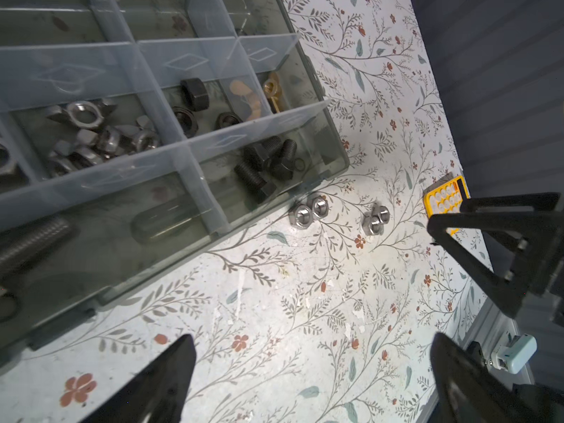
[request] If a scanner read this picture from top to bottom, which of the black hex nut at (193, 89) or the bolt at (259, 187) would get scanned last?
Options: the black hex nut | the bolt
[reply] the bolt
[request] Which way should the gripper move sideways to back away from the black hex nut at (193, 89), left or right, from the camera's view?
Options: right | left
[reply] right
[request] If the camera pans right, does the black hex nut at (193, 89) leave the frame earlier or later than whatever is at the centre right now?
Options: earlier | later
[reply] earlier
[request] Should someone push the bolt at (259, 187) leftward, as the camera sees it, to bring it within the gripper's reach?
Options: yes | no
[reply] no
